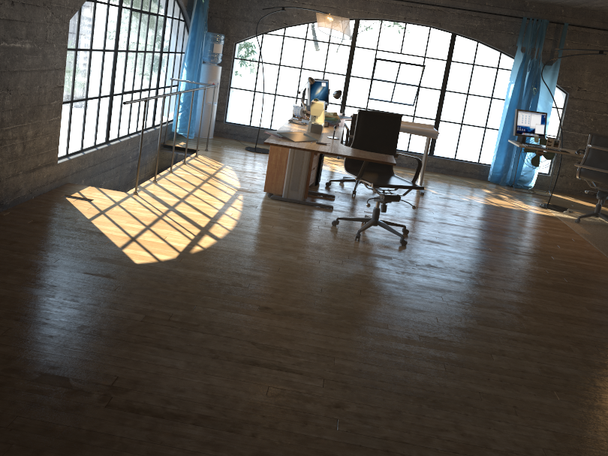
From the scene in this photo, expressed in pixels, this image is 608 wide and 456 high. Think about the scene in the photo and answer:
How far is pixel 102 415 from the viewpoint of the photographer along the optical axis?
2496 mm

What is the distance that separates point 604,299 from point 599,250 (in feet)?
5.29

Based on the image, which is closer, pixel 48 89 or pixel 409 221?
pixel 48 89

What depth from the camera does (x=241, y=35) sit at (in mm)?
9233

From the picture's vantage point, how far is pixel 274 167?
6.25 meters

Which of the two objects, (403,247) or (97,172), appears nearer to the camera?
(403,247)

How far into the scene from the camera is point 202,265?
4.23 m

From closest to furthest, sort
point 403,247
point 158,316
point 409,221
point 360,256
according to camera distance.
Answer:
1. point 158,316
2. point 360,256
3. point 403,247
4. point 409,221

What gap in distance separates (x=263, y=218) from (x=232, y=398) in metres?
2.90

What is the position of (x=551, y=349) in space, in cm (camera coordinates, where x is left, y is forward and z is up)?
(-138, 380, -68)

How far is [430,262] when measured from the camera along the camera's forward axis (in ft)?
16.7

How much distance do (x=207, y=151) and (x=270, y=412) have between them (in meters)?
5.95

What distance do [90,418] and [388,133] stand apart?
3.84 m

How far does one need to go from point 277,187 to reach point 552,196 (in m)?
4.55

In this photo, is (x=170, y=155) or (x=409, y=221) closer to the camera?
(x=409, y=221)

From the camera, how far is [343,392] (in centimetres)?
296

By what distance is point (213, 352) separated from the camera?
3.12 m

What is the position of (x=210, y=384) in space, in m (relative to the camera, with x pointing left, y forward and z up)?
(0.39, 2.84, -0.65)

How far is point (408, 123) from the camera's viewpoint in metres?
7.96

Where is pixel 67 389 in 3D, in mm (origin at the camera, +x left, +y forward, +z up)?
(922, 2625, -629)

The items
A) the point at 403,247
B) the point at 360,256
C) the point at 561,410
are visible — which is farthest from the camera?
the point at 403,247

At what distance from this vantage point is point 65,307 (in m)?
3.33

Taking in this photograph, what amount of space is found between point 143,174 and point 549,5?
5.82 meters
